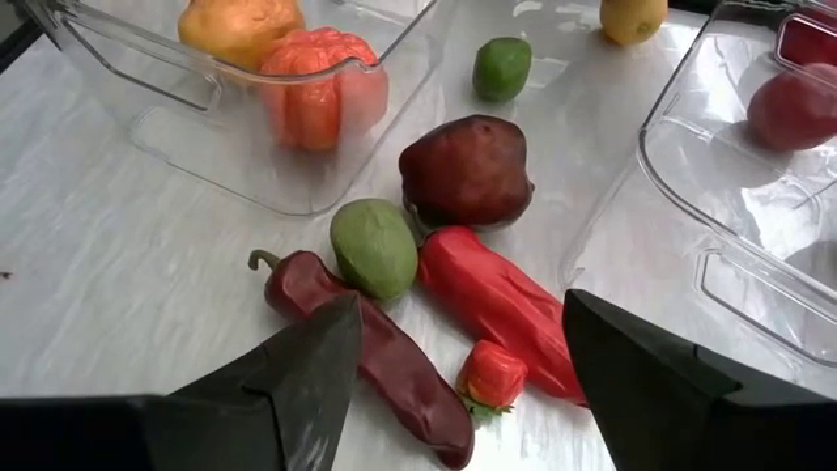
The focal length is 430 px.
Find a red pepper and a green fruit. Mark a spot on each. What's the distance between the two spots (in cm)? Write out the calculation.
Red pepper: pixel (497, 308), depth ≈ 21.4 cm
Green fruit: pixel (373, 249), depth ≈ 20.6 cm
Gap across the image ≈ 6.8 cm
Depth gap = 21.4 - 20.6 = 0.8 cm
Straight-line distance = √(gap across the image² + depth gap²) = √(6.8² + 0.8²) = 6.8 cm
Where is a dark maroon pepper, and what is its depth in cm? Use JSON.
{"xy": [373, 356], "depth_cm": 18.2}
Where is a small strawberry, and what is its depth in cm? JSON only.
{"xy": [493, 377], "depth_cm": 19.6}
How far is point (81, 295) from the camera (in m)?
0.210
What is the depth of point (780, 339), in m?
0.262
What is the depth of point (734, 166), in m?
0.350
